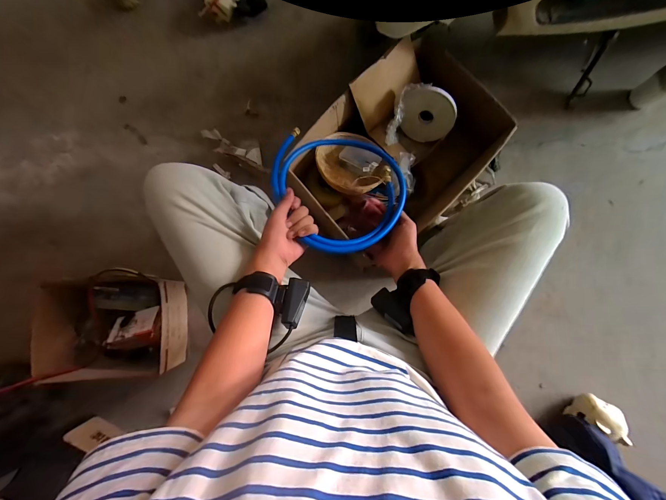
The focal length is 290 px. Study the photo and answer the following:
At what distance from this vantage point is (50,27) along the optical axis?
3.282ft

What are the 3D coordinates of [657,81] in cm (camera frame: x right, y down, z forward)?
(98.8, -51.3, 89.9)

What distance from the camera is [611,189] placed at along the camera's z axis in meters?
1.001

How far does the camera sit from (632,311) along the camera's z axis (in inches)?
35.60

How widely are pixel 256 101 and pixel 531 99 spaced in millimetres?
940

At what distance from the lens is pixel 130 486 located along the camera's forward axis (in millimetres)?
196

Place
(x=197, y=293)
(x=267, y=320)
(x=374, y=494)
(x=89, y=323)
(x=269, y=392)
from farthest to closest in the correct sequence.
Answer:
(x=89, y=323), (x=197, y=293), (x=267, y=320), (x=269, y=392), (x=374, y=494)

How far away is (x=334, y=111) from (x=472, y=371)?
70.5cm

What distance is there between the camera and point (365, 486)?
178 mm

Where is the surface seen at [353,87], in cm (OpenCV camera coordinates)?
(5.5, -42.9, 77.7)

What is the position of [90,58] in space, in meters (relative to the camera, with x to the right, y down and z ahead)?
(-0.810, -0.638, 0.983)

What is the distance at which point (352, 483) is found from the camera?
17.9 cm

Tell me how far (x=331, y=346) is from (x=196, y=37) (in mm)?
1147

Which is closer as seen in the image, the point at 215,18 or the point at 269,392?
the point at 269,392

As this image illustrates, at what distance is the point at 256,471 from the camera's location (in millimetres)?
174

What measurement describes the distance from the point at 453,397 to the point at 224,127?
962mm

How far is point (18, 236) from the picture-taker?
90.8 cm

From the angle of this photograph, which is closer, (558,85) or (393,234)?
(393,234)

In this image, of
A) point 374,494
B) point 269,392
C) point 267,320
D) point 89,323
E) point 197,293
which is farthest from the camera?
point 89,323

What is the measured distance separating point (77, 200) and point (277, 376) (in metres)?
1.025

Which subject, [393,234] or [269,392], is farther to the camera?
[393,234]

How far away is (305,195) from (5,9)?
125.6 centimetres

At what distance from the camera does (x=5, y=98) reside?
0.964m
